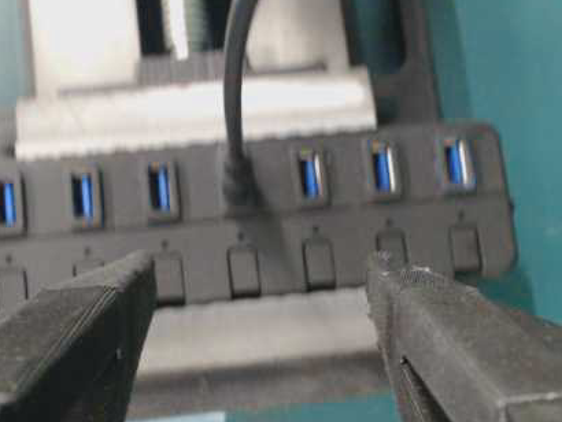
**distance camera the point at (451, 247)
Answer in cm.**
24.8 centimeters or so.

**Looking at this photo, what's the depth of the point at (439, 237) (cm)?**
It's 24.9 centimeters away.

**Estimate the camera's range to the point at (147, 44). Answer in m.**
Estimated at 0.299 meters.

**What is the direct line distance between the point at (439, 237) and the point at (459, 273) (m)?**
0.012 meters or so.

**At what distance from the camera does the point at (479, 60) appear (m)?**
Roughly 0.318 meters.

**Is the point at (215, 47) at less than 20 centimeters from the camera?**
No

